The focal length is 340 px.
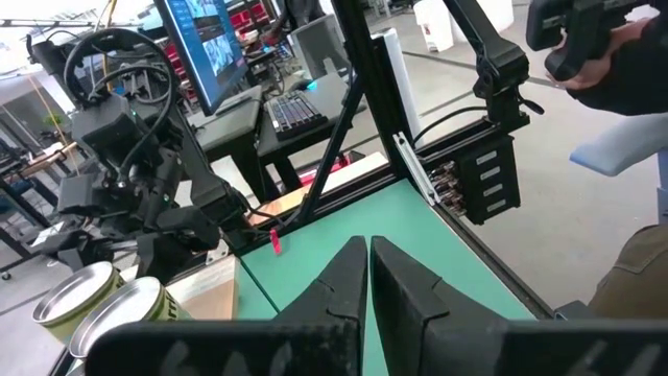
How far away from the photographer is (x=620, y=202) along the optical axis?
1.596m

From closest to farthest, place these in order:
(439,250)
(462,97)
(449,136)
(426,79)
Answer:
(439,250)
(449,136)
(462,97)
(426,79)

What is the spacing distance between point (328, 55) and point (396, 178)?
3226 mm

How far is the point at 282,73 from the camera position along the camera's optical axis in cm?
459.3

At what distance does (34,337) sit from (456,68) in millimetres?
4587

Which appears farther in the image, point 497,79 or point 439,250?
point 497,79

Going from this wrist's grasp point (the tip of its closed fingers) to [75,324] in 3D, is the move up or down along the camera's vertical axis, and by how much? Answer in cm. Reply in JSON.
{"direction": "down", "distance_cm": 9.0}

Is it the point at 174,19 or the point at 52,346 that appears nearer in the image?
the point at 174,19

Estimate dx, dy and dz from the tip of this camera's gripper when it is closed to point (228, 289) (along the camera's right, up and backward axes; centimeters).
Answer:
(-13.2, -9.1, -26.8)

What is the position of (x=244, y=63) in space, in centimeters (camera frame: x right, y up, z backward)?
(-39.3, 54.4, -143.6)

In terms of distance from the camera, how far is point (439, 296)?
67 millimetres

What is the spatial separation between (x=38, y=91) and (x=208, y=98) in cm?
509.6

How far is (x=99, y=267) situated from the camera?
32.0 centimetres

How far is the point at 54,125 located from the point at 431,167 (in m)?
5.525

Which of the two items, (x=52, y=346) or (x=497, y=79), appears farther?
(x=52, y=346)

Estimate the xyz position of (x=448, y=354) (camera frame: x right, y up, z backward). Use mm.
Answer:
(16, -23, -48)

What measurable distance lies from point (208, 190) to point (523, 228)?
1.601m

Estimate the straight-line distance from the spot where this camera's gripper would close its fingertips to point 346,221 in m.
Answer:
0.539

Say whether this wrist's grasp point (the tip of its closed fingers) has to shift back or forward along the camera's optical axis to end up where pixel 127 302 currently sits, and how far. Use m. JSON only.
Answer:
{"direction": "forward", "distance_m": 0.142}

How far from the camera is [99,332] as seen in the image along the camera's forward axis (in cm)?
23.5

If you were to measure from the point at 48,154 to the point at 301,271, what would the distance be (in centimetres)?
489.9

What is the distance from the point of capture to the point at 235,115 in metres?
1.163

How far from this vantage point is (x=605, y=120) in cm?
216.8

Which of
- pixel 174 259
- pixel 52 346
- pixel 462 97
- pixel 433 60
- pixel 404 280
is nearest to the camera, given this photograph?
pixel 404 280

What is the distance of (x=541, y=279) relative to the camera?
143.0cm

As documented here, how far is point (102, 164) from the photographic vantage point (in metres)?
0.357

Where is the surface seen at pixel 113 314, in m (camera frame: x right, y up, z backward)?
(-0.165, -0.091, -0.247)
